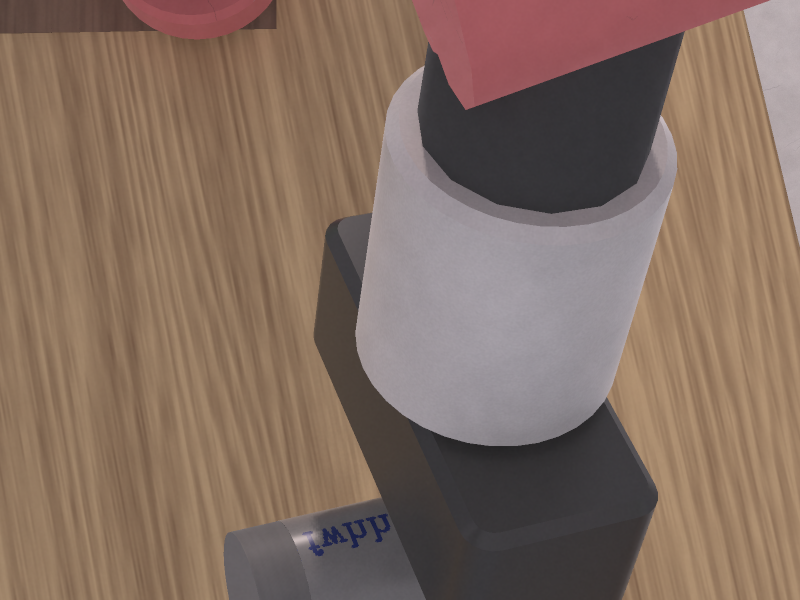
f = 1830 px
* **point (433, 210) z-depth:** 17 in
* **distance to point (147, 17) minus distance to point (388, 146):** 21 in
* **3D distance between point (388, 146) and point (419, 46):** 22 in
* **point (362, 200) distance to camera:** 38 in
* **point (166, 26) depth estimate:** 38 in
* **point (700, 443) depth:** 38 in
